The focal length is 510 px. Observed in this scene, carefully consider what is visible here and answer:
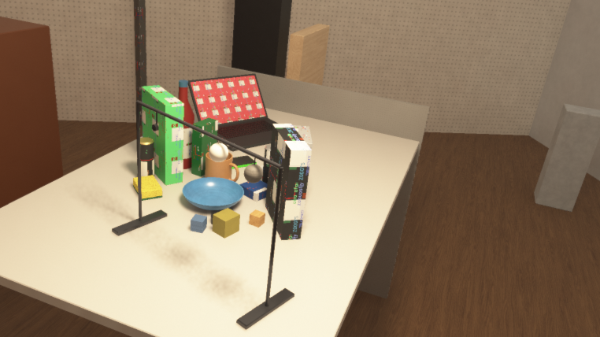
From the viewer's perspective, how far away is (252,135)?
6.783 ft

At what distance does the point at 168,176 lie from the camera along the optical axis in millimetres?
1623

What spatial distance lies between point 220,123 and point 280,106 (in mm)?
387

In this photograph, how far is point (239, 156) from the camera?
190.0 centimetres

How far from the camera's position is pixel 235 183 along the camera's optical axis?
5.288 feet

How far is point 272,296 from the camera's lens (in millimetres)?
1180

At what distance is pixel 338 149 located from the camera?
205.9 cm

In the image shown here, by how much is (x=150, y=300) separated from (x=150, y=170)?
23.33 inches

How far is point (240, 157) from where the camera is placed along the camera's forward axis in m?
1.868

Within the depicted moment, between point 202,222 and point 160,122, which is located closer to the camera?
point 202,222

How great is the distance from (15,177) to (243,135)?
44.28 inches

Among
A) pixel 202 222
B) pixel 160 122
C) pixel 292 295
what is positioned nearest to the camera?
pixel 292 295

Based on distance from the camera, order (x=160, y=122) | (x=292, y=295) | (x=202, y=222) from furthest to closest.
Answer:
(x=160, y=122) → (x=202, y=222) → (x=292, y=295)

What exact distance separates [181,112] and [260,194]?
1.149 feet

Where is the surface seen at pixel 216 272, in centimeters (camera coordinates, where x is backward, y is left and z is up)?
(-125.6, 20.5, -25.5)

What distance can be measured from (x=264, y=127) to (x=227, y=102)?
0.190 meters

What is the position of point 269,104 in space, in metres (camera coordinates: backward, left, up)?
(-2.428, 0.145, 0.306)

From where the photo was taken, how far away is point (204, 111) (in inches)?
82.57

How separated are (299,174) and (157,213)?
0.433m

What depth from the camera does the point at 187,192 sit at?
5.103ft

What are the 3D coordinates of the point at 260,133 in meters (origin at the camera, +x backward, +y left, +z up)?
(-2.100, 0.164, 0.144)

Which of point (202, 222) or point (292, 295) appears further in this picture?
point (202, 222)
